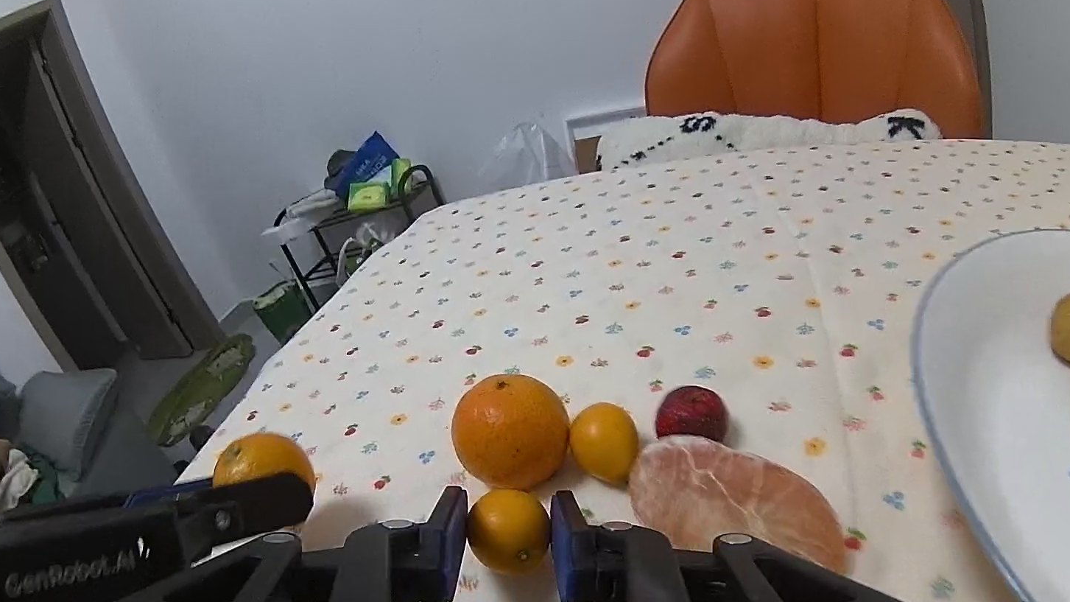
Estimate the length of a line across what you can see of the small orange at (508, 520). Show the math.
Physical span ≈ 2.1 cm
Edges: (506, 573), (510, 489)
Span in the image = √((510 - 506)² + (573 - 489)²) = 84 px
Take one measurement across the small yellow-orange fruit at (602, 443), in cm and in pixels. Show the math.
Physical span ≈ 2.5 cm
Edges: (587, 474), (621, 407)
Span in the image = √((621 - 587)² + (474 - 407)²) = 75 px
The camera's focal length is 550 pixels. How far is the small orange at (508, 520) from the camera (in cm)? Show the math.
Distance = focal length · physical span / span in the image = 550 · 2.1 / 84 = 13.8 cm
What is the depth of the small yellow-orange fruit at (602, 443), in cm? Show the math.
Distance = focal length · physical span / span in the image = 550 · 2.5 / 75 = 18.3 cm
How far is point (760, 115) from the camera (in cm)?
65.5
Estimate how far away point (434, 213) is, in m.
0.492
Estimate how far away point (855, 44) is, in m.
0.511
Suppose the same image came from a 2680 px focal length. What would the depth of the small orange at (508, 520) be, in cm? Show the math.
Distance = focal length · physical span / span in the image = 2680 · 2.1 / 84 = 67.0 cm
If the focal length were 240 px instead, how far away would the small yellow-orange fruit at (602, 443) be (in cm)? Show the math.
Distance = focal length · physical span / span in the image = 240 · 2.5 / 75 = 8.0 cm
